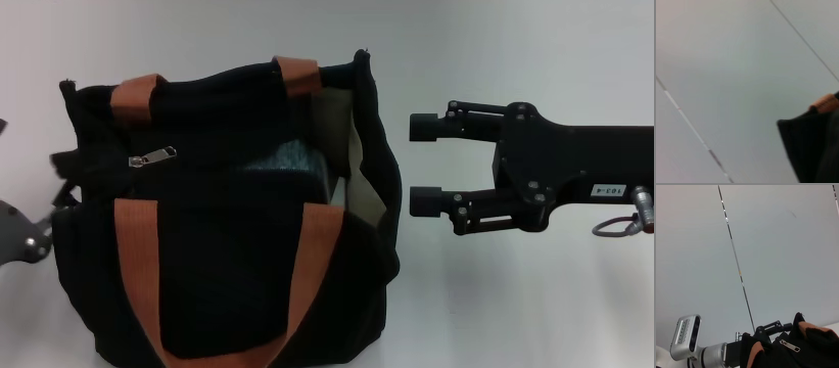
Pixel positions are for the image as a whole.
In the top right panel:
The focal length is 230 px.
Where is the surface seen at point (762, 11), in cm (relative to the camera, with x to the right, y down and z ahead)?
(4.5, -23.5, 68.4)

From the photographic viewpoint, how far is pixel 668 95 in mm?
522

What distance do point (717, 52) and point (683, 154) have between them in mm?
263

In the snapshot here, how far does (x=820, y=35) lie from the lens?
0.72m

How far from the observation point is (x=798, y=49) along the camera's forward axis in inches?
26.53

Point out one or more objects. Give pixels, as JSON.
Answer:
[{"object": "bag", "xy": [828, 149]}]

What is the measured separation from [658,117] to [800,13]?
515mm

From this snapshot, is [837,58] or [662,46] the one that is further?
[837,58]

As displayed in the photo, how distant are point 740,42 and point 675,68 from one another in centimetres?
18.5

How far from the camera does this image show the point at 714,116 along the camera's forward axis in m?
0.53

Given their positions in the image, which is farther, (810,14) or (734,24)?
(810,14)

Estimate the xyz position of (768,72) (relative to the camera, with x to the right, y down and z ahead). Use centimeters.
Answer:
(5.6, -5.0, 61.7)

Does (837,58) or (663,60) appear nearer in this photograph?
(663,60)

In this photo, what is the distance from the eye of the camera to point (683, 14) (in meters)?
0.60

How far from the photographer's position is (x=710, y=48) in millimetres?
593

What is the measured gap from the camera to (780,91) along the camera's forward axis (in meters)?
0.61

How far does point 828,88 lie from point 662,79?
439mm

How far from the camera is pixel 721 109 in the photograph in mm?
544
